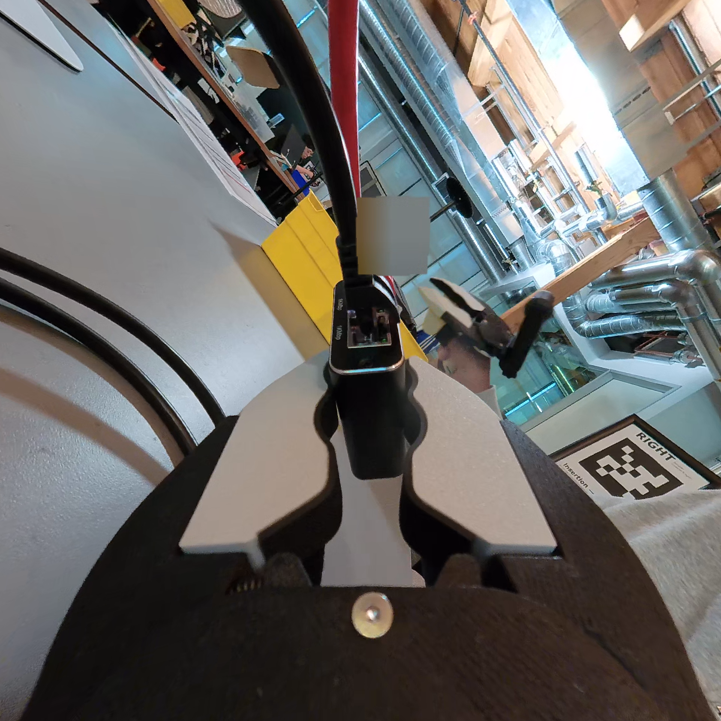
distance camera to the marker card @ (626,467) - 32 in
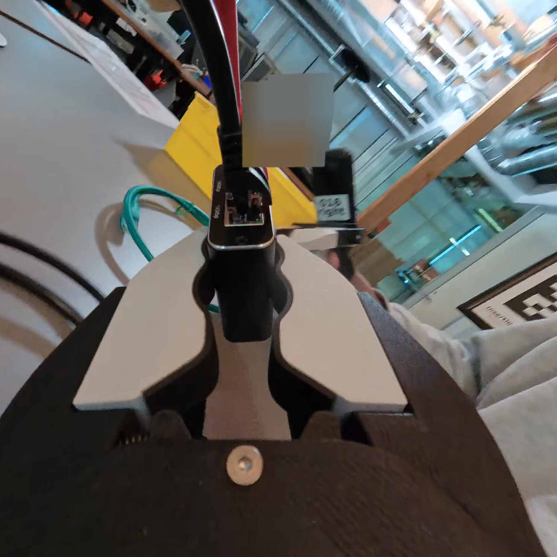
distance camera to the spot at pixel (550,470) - 11 in
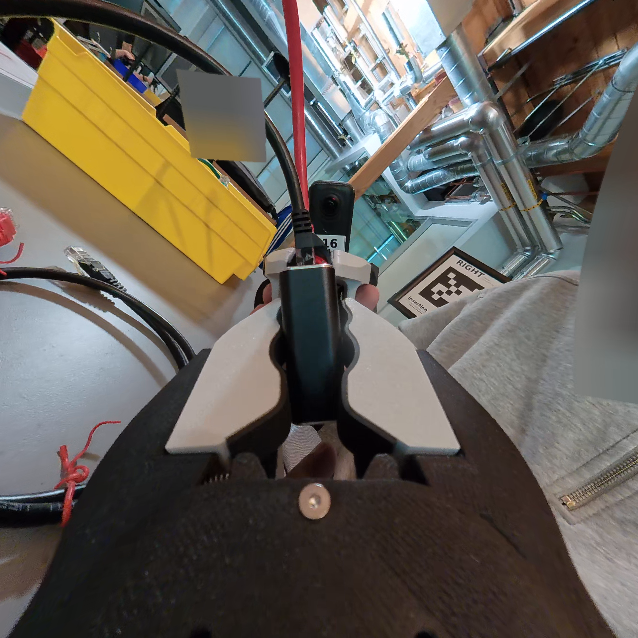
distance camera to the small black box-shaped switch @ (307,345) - 4 in
